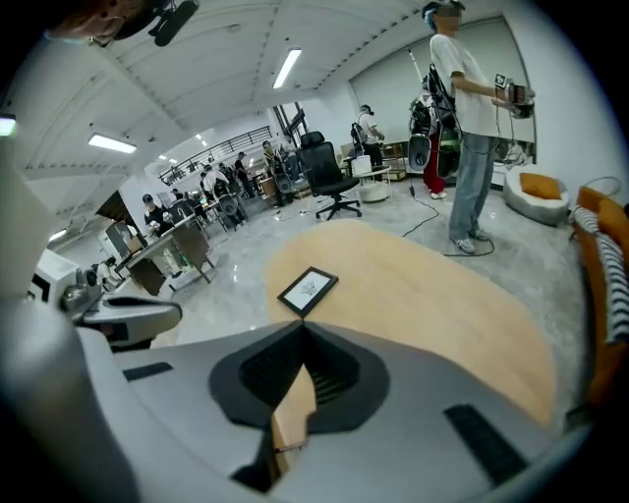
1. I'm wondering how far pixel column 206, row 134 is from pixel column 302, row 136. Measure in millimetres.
Around 3324 millimetres, point to point.
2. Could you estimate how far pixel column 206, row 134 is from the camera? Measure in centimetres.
It's about 293.4 centimetres away.
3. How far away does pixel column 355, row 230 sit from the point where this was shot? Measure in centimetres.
About 60.3 centimetres.
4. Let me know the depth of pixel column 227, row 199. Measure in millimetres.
Looks like 2699 millimetres.
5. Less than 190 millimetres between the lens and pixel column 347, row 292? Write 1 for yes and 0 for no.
0
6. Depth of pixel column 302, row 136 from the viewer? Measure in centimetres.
That's 167.9 centimetres.
